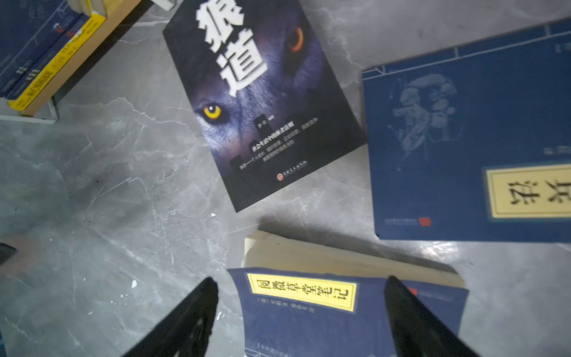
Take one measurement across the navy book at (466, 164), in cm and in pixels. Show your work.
Actual size ≈ 12.9 cm
Opposite edges: (466, 44), (466, 240)
Size in the image = 240 − 44 = 196 px
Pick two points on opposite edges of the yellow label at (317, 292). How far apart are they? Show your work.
Actual size ≈ 9.3 cm
Opposite edges: (250, 284), (355, 297)
Size in the image = √((355 − 250)² + (297 − 284)²) = 106 px
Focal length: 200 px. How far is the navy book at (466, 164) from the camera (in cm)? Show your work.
Distance = focal length × actual size ÷ size in the image = 200 × 12.9 ÷ 196 = 13.2 cm
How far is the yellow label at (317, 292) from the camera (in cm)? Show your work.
Distance = focal length × actual size ÷ size in the image = 200 × 9.3 ÷ 106 = 17.5 cm
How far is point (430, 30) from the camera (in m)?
0.155
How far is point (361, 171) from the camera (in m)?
0.178
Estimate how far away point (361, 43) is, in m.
0.172
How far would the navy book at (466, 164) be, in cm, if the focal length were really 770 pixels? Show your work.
Distance = focal length × actual size ÷ size in the image = 770 × 12.9 ÷ 196 = 50.7 cm
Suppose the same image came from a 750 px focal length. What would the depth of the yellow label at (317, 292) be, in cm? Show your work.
Distance = focal length × actual size ÷ size in the image = 750 × 9.3 ÷ 106 = 65.8 cm
